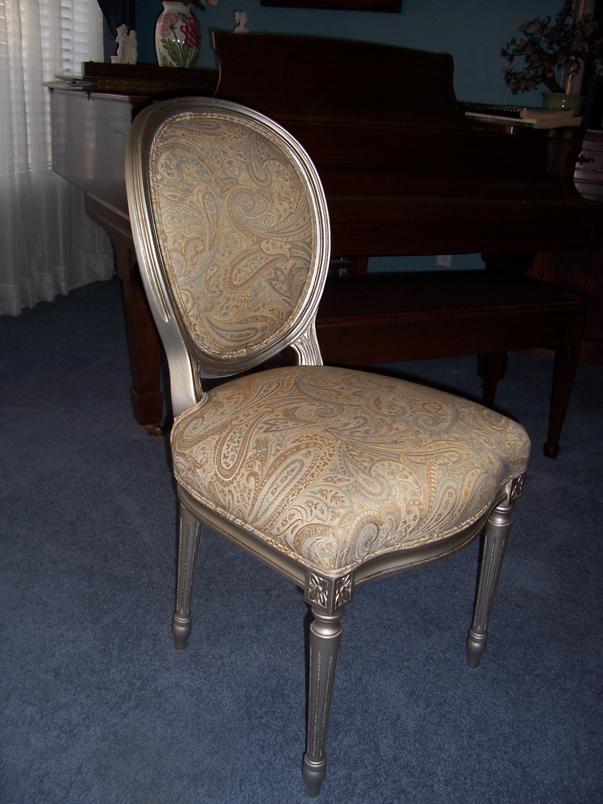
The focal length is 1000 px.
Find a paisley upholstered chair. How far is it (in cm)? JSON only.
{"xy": [310, 416], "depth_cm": 173.1}
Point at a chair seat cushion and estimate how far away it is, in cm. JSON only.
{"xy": [342, 462], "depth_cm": 162.3}
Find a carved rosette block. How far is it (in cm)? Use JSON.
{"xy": [328, 591], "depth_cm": 159.0}
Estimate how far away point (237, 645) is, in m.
2.106
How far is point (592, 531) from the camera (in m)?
2.592
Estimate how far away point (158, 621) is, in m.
2.155
